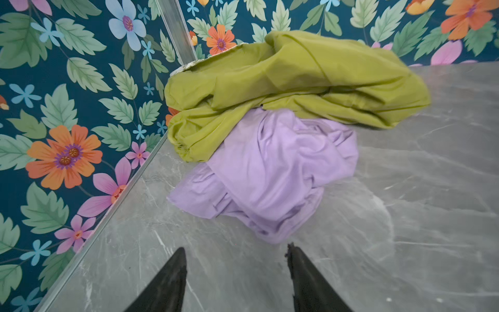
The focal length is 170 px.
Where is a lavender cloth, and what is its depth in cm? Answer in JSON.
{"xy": [281, 155], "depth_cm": 21.4}
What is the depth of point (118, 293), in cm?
21.0
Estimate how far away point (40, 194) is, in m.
0.263
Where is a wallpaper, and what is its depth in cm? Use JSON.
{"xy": [89, 57], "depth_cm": 30.8}
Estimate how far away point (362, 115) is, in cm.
24.7
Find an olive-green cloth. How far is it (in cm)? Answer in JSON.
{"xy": [347, 82], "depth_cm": 20.9}
